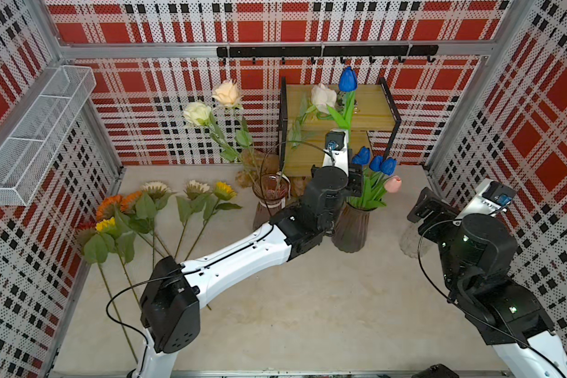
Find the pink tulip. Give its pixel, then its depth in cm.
(392, 185), 76.9 cm
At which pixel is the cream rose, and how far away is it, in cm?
(228, 93), 78.0 cm
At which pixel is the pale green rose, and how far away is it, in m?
(197, 112), 0.801 m
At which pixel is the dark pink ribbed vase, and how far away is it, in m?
(352, 239), 0.961 m
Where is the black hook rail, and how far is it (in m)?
(401, 51), 0.906 m
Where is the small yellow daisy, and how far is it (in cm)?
(103, 223), 100.9 cm
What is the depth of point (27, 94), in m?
0.805
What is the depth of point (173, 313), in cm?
46.8
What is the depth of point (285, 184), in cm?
92.2
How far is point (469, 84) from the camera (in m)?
1.016
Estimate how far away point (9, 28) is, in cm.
75.8
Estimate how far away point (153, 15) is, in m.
0.863
